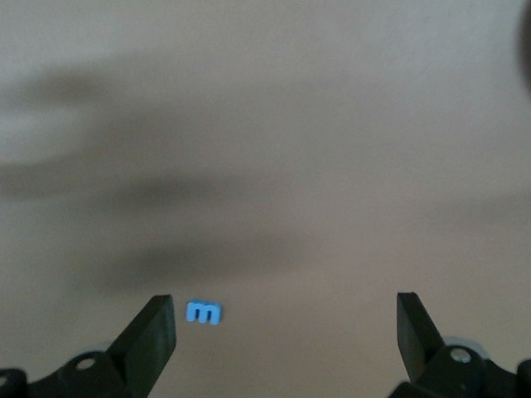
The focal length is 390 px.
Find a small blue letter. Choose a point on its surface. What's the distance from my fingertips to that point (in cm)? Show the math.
Where the fingertips would meet: at (286, 300), depth ≈ 16.4 cm
Small blue letter: at (205, 312), depth ≈ 43.8 cm
Ahead = object depth − fingertip depth = 43.8 − 16.4 = 27.4 cm
Right of the fingertips ≈ -10.9 cm
Down from the fingertips ≈ 11.4 cm
Straight-line distance = √(ahead² + right² + down²) = √(27.4² + (-10.9)² + 11.4²) = 31.6 cm
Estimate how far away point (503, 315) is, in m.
0.45
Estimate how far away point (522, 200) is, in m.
0.43
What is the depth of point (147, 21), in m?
0.40
